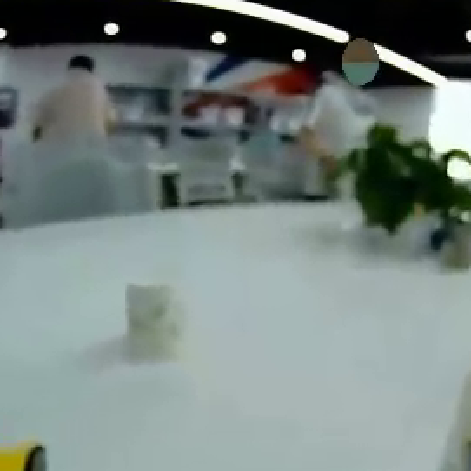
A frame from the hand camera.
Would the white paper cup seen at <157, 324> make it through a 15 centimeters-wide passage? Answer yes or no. Yes.
